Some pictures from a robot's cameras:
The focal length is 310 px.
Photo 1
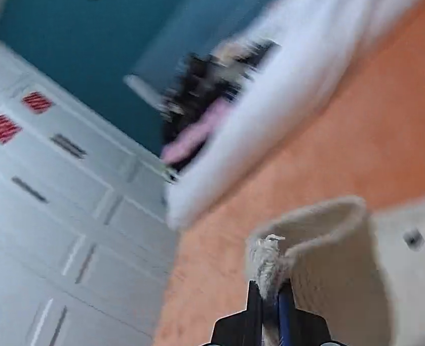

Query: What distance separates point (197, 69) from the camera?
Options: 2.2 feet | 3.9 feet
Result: 3.9 feet
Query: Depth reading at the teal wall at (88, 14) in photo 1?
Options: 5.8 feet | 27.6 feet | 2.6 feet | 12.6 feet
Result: 5.8 feet
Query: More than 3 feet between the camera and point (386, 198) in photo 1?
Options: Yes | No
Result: No
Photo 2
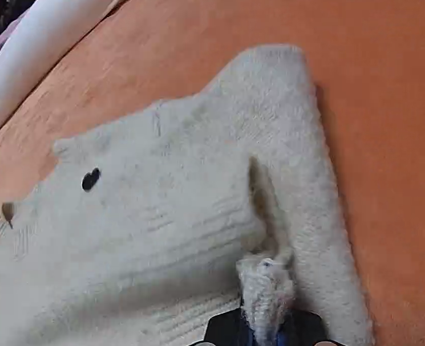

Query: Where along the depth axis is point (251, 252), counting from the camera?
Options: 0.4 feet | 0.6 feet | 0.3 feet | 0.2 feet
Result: 0.4 feet
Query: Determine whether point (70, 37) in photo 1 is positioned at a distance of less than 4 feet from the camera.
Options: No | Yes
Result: No
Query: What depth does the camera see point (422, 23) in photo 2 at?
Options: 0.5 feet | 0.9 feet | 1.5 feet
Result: 0.5 feet
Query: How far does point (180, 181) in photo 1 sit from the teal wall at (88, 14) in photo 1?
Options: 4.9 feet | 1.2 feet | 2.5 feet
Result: 4.9 feet
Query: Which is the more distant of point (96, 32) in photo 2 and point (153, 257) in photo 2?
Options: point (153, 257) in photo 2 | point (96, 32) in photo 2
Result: point (96, 32) in photo 2
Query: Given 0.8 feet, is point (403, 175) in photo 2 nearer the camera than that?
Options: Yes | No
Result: Yes
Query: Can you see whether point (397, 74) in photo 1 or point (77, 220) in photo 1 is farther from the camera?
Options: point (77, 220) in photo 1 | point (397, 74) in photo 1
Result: point (77, 220) in photo 1
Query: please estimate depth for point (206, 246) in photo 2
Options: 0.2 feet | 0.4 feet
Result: 0.4 feet
